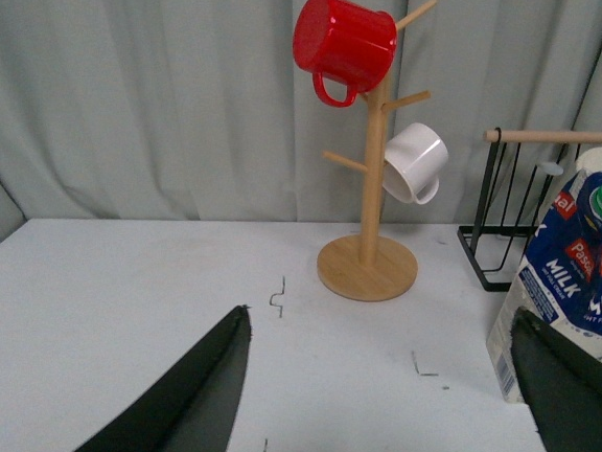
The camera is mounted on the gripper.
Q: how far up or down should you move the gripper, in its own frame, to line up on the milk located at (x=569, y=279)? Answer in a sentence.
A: The TCP, moving up or down in the gripper frame to center on the milk located at (x=569, y=279), needs to go 0.136 m down.
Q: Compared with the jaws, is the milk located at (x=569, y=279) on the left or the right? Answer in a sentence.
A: From the hand's current position, the milk located at (x=569, y=279) is to the right.
